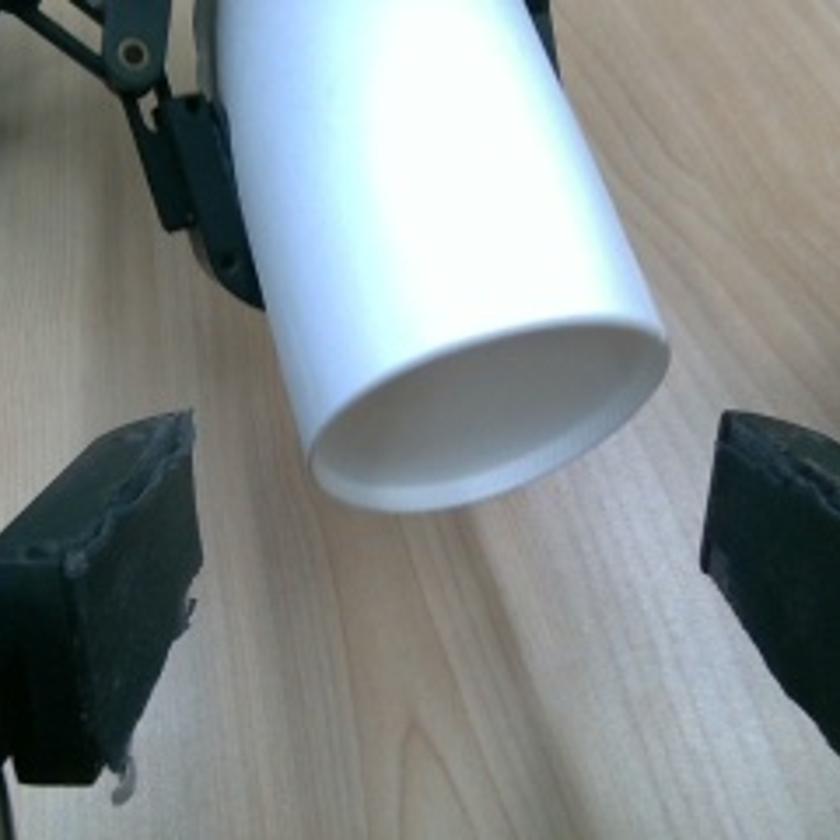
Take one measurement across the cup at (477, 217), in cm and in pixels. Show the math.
True size ≈ 5.3 cm
Edges: (260, 274), (603, 185)
Size in pixels = sqrt((603 - 260)^2 + (274 - 185)^2) = 354 px
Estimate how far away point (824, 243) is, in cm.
22.0
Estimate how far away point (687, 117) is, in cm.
25.6
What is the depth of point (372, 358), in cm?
10.1
